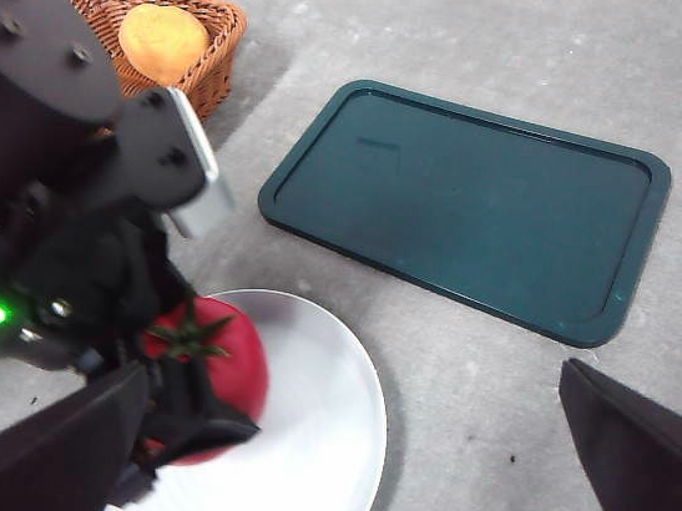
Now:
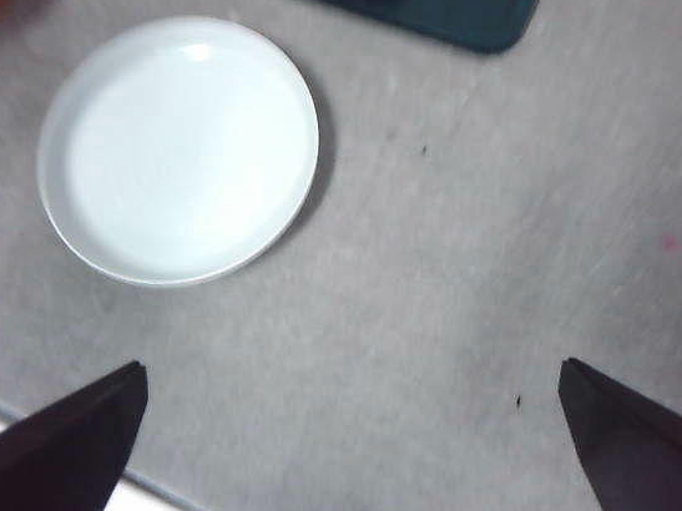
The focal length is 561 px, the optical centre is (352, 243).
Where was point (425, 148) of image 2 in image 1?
[514, 458]
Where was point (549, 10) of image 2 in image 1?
[649, 299]
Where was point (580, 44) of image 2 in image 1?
out of view
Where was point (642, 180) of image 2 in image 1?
out of view
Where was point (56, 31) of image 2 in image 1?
hidden
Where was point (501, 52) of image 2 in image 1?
[597, 347]
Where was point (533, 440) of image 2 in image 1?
out of view
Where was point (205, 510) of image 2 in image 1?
out of view
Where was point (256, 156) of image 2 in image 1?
[311, 449]
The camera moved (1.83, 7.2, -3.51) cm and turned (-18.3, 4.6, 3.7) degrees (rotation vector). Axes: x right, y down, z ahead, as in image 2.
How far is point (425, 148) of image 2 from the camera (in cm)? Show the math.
In image 1: (514, 458)
Lens distortion: small
Without the rotation = (514, 458) rotated by (18.3, -4.6, -3.7) degrees = (464, 259)
Parallax in y = 259 - 148 = 111 px
Pixels from centre = 259 - 243 = 16 px
Depth = (focal length * move down - pixels from centre * move ahead) / parallax = (561 * 7.2 - 16 * (-3.51)) / 111 = (4039.2 - (-56.16)) / 111 = 4095.36 / 111 = 36.9 cm
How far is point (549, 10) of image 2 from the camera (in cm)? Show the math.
In image 1: (649, 299)
Lens distortion: small
Without the rotation = (649, 299) rotated by (18.3, -4.6, -3.7) degrees = (597, 101)
Parallax in y = 101 - 10 = 91 px
Pixels from centre = 101 - 243 = -142 px
Depth = (focal length * move down - pixels from centre * move ahead) / parallax = (561 * 7.2 - (-142) * (-3.51)) / 91 = (4039.2 - 498.42) / 91 = 3540.78 / 91 = 38.9 cm
